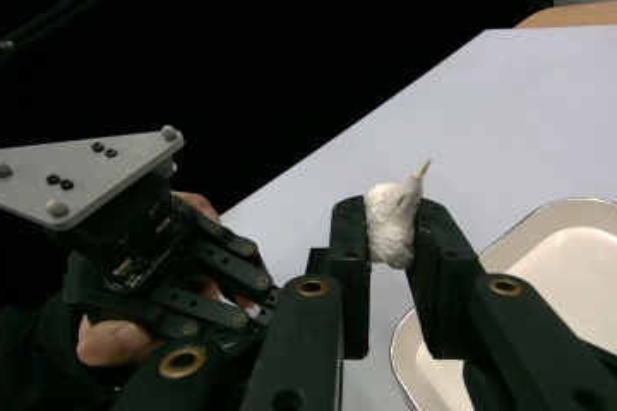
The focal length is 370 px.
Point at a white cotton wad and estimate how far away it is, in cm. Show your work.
Pixel: (391, 199)
Edges: (365, 205), (416, 214)
Size in pixels = √((416 − 365)² + (214 − 205)²) = 52 px
Physical size ≈ 1.4 cm
Distance from the camera = focal length × physical size ÷ size in pixels = 370 × 1.4 ÷ 52 = 10.0 cm
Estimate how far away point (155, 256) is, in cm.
17.5
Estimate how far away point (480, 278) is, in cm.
7.3
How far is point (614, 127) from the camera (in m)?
0.270
